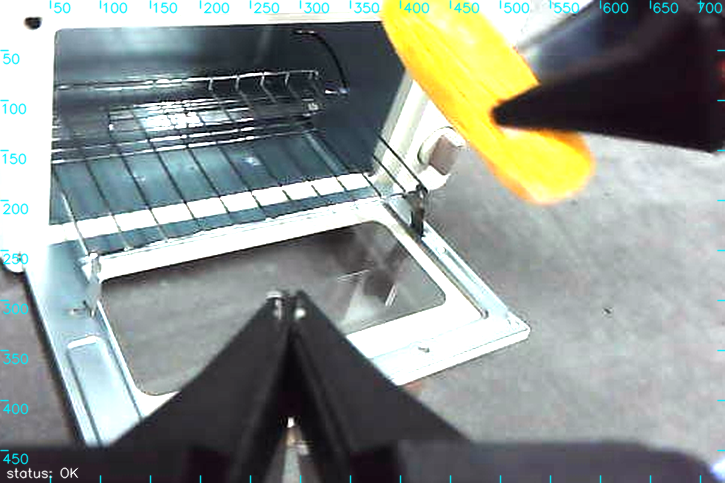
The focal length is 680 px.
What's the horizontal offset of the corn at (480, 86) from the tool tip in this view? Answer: 7.9 centimetres right
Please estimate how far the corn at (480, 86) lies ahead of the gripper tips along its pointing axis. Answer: about 17.5 centimetres
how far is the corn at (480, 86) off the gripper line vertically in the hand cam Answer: 0.7 centimetres up
